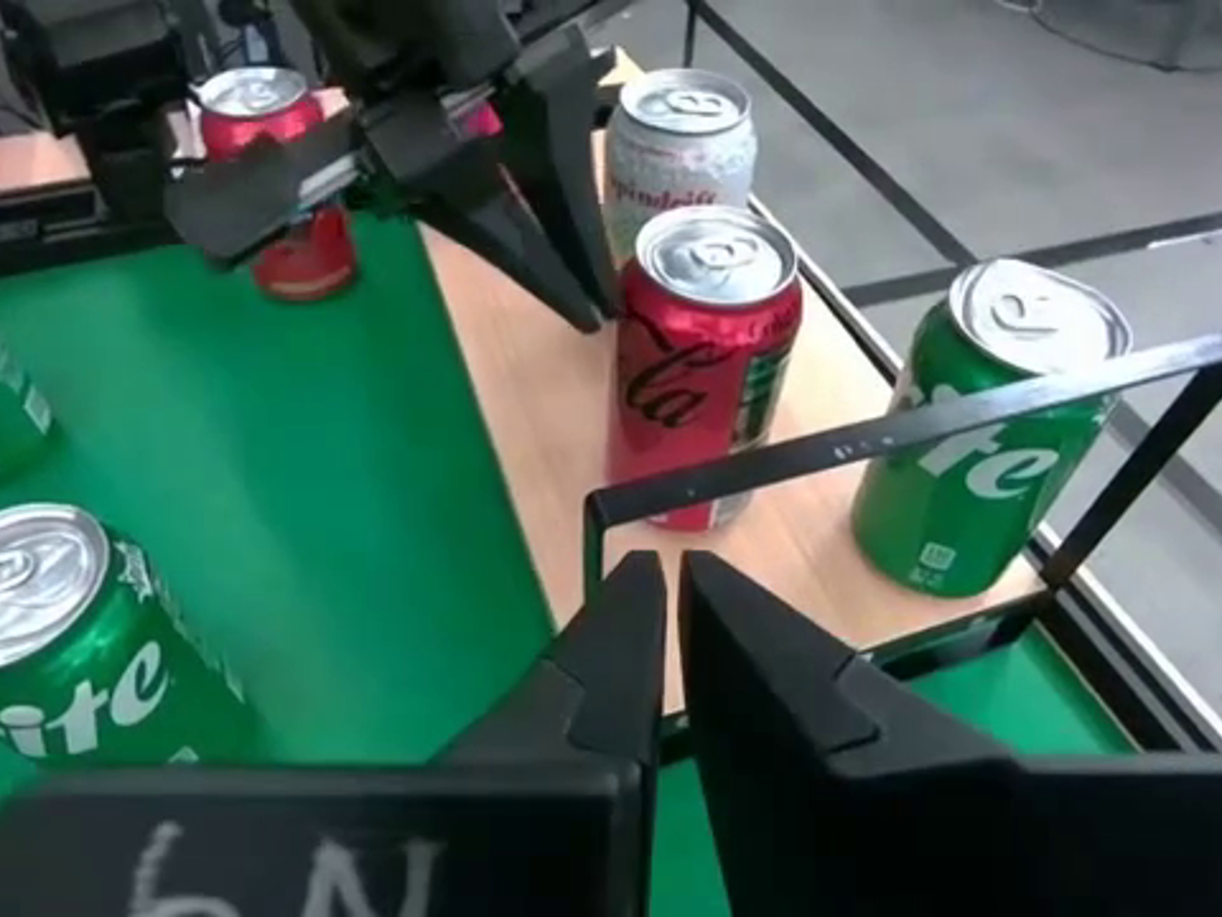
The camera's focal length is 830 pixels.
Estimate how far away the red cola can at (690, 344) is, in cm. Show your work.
Physical size: about 5.7 cm
Edge pixels: (616, 339), (786, 352)
Apparent size = sqrt((786 - 616)^2 + (352 - 339)^2) = 170 px
Depth = focal length * physical size / apparent size = 830 * 5.7 / 170 = 27.8 cm
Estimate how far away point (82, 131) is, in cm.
48.3
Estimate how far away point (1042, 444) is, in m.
0.251
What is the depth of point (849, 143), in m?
2.290
